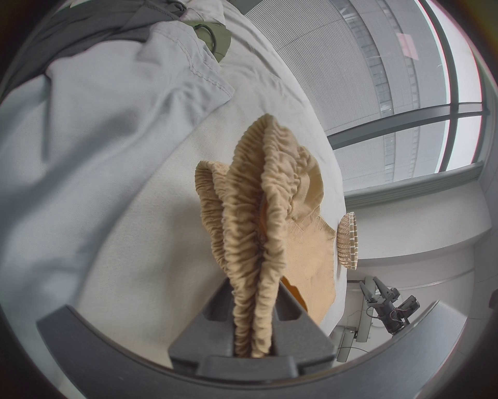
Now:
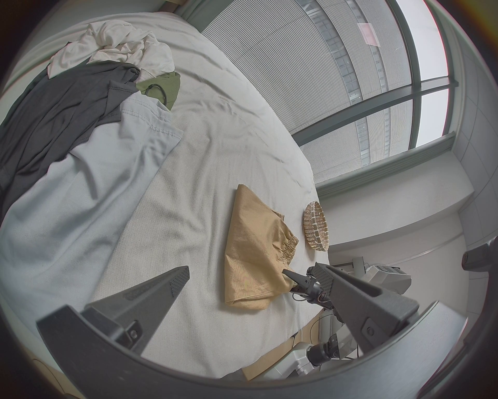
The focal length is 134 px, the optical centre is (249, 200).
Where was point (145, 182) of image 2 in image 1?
[166, 146]
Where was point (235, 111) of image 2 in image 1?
[285, 93]
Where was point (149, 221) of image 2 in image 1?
[161, 224]
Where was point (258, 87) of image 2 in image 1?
[298, 80]
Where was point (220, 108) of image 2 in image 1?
[271, 84]
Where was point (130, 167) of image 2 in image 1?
[142, 111]
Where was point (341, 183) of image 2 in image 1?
[368, 196]
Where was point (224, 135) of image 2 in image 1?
[278, 115]
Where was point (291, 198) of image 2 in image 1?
[330, 205]
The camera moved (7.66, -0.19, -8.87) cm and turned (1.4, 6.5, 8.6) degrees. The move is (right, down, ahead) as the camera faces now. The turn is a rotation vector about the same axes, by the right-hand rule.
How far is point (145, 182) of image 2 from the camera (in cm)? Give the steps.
Match in image 1: (166, 146)
Lens distortion: too large to triangulate
Estimated depth ≈ 16.8 cm
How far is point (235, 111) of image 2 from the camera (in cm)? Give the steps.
Match in image 1: (285, 93)
Lens distortion: too large to triangulate
Estimated depth ≈ 44.9 cm
